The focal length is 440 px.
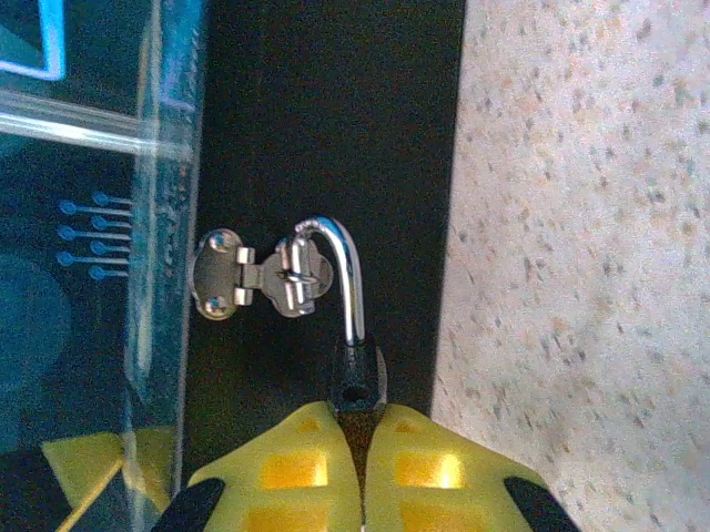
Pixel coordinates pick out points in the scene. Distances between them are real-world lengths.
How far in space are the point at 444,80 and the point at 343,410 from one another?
117 mm

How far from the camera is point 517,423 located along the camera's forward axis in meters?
0.126

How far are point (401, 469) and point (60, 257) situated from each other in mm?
675

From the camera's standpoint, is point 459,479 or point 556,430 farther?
point 556,430

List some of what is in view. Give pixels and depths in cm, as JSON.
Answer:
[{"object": "hasp", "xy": [261, 277], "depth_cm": 10.8}]

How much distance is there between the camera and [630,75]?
0.341ft

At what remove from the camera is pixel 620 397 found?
0.337 feet

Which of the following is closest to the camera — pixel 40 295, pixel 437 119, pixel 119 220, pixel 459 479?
pixel 459 479

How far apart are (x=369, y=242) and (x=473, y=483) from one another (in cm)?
8.4

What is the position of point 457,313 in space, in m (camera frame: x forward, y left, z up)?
(0.149, -0.034, -0.015)

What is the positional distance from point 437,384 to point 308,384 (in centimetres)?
5.1

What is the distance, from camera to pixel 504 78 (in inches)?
5.36

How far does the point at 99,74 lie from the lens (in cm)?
54.4

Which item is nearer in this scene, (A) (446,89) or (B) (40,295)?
(A) (446,89)

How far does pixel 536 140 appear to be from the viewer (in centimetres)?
12.5

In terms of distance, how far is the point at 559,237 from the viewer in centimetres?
11.8

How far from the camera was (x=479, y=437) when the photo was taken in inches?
5.42

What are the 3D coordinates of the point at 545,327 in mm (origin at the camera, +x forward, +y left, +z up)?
(120, -52, -16)
